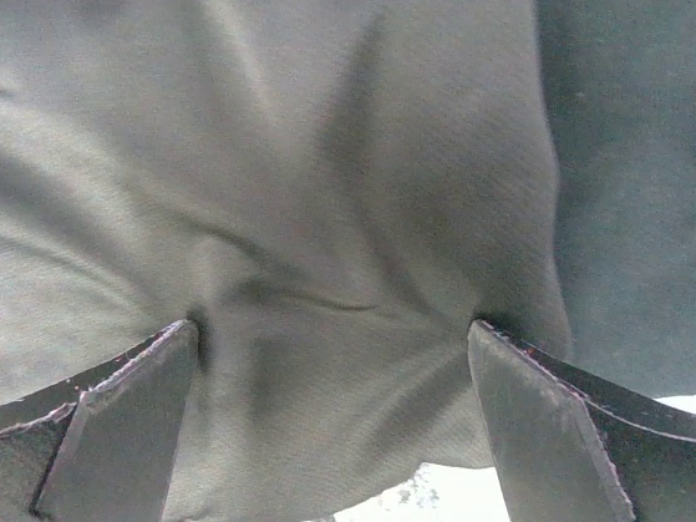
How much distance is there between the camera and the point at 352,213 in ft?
0.48

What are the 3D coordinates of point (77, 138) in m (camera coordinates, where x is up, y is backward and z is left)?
(0.035, -0.137, 0.077)

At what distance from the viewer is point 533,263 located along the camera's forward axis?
14.6cm

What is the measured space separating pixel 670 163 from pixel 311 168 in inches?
4.30

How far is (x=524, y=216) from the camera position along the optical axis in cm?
14.2

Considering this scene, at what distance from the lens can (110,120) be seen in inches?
5.34

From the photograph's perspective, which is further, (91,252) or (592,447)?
(91,252)

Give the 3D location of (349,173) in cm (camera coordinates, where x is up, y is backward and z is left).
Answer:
(2.5, -14.2, 0.0)

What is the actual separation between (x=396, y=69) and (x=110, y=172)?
0.09m

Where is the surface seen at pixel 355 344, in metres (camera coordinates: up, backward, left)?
(-0.027, -0.160, -0.002)

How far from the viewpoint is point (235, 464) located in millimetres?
162

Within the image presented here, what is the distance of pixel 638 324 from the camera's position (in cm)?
16.0

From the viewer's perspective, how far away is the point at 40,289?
0.15m

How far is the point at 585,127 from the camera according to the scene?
14.5 centimetres

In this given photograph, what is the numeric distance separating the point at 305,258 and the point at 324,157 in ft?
0.10

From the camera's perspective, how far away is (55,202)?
142 millimetres

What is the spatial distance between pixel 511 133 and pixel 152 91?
101 mm

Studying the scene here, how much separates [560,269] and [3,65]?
172 millimetres

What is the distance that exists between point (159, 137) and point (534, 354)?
0.377 ft

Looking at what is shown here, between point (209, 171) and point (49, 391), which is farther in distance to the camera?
point (209, 171)

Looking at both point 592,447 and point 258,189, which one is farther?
point 258,189
